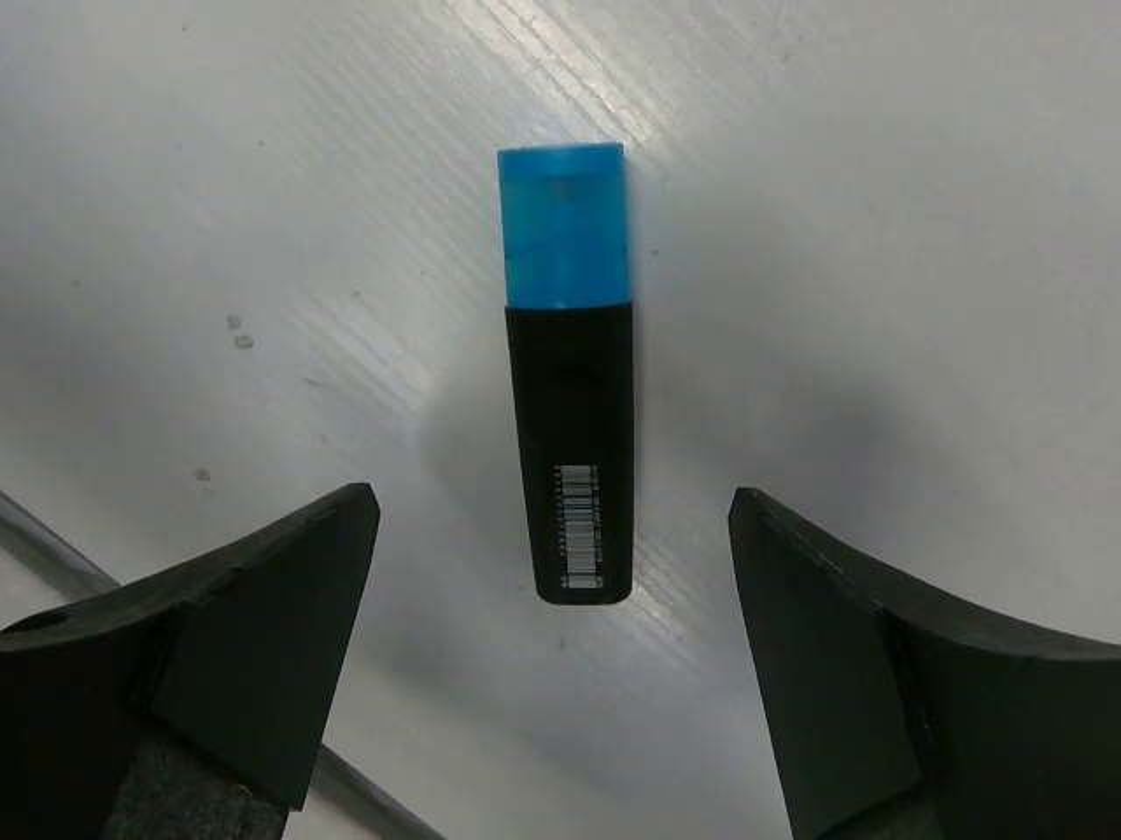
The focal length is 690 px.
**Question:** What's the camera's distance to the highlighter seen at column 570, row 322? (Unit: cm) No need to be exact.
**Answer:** 14 centimeters.

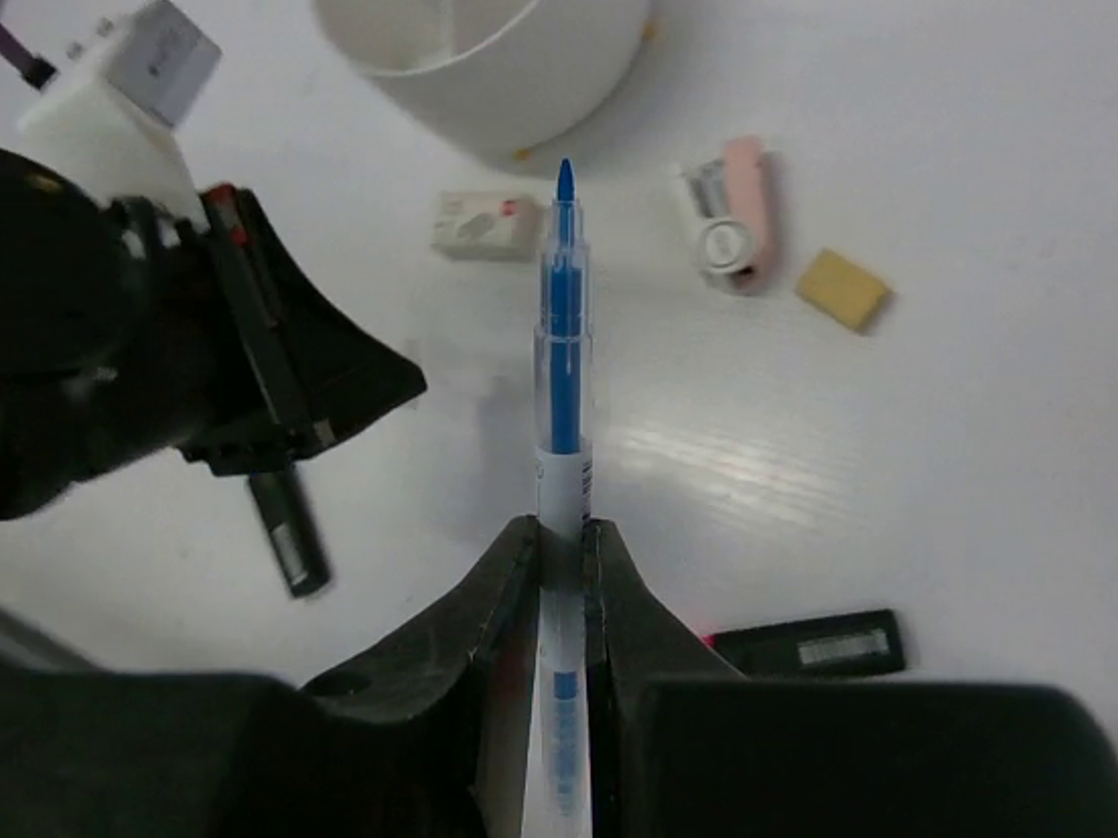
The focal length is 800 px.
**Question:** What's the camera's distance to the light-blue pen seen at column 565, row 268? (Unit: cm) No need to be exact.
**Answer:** 12 centimeters.

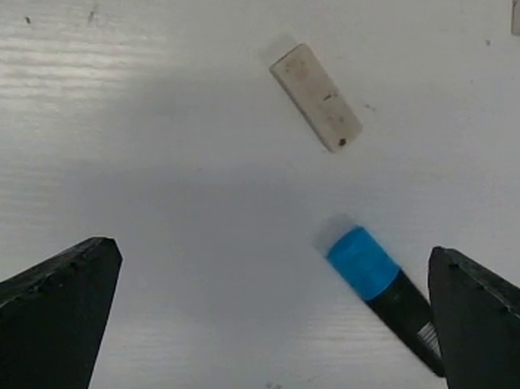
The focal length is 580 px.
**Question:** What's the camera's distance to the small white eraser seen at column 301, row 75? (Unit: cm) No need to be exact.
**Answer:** 28 centimeters.

